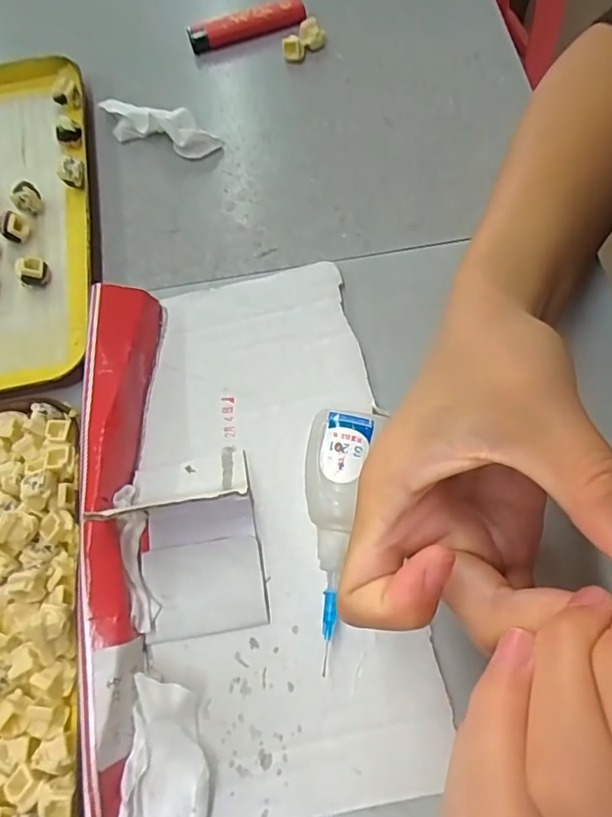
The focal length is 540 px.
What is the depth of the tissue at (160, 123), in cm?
32.7
